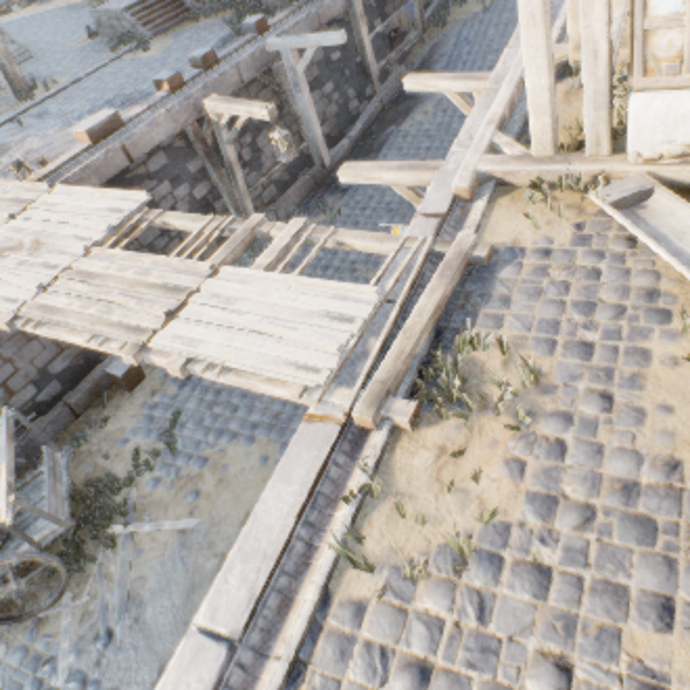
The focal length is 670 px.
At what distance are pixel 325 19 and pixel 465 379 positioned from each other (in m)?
12.2

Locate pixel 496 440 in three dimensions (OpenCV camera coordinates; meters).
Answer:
(1.16, 0.69, 5.16)

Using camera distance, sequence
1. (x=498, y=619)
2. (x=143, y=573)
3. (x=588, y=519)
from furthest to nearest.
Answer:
(x=143, y=573), (x=588, y=519), (x=498, y=619)

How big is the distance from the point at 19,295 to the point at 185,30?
10683 mm

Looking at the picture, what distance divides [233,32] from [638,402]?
12.7 meters

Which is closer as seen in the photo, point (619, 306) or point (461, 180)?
point (619, 306)

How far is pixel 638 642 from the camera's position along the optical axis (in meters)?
3.98

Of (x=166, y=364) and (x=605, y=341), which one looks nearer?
(x=605, y=341)

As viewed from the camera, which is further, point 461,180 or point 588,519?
point 461,180

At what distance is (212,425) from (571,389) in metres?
6.70

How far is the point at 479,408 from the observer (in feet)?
17.7

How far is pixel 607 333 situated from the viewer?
18.4ft

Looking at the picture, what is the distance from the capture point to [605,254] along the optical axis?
6.30 m

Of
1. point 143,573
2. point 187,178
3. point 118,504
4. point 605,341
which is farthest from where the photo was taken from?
point 187,178

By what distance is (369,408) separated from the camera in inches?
214

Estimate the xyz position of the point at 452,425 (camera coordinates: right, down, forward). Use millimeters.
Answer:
(857, 606, 5362)

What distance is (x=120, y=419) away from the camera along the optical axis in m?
11.4

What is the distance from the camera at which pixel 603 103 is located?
6.58 meters

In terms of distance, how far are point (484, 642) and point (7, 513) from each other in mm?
5861

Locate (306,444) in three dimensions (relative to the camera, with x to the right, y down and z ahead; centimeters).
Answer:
(-30, 76, 543)

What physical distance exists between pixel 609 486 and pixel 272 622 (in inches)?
95.2

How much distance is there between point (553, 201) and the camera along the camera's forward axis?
7098mm

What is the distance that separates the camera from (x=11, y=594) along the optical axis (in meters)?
8.71
